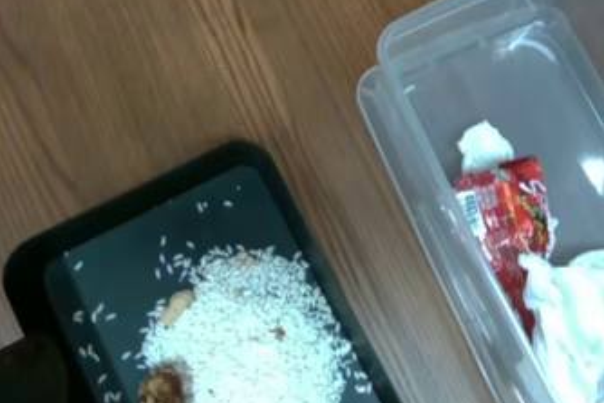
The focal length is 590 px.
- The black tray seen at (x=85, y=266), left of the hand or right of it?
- Left
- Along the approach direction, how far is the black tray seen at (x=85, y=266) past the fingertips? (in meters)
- Around 0.259 metres
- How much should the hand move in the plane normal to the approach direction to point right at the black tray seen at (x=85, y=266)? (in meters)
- 0.181 metres left; 0.170 metres down
